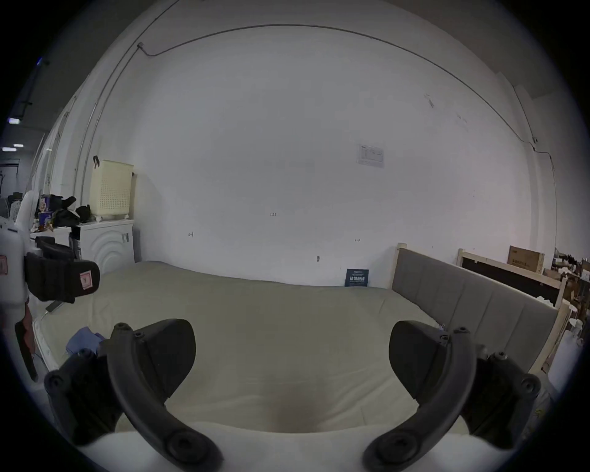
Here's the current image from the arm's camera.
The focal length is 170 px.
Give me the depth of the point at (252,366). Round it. 43 cm.
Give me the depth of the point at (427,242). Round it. 118 cm.
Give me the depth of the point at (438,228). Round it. 117 cm.
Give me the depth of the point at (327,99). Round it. 108 cm.
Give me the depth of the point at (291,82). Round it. 107 cm.
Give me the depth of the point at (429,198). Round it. 114 cm.
